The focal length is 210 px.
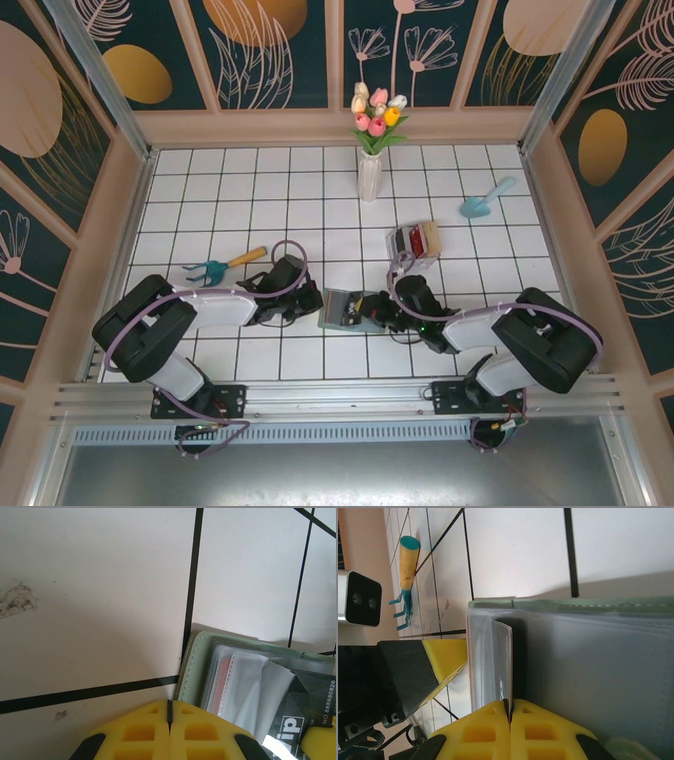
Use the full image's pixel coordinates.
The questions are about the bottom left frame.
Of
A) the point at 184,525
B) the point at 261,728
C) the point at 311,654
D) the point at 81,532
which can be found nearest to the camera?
the point at 81,532

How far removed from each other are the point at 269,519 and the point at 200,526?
2.07 inches

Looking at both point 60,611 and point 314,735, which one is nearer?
point 60,611

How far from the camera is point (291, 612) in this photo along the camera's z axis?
14.6 centimetres

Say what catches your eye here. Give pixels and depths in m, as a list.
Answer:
- red card (226, 670): 0.097 m
- dark card (310, 702): 0.122 m

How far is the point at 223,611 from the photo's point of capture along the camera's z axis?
0.105 meters

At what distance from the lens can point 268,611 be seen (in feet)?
0.423

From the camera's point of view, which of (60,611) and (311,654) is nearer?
(60,611)

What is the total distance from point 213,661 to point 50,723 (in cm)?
6.8

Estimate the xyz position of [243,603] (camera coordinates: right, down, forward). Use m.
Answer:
(0.042, -0.018, 0.114)

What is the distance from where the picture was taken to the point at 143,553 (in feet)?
0.249

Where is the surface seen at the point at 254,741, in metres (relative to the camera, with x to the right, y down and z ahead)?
(0.026, 0.031, 0.060)

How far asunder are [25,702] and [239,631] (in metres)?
0.102

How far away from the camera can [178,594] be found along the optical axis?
0.288ft

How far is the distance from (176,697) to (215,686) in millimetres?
18

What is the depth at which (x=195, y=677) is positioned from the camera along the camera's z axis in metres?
0.095

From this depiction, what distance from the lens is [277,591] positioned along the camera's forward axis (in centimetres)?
13.1

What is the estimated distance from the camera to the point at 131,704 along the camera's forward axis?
84 mm
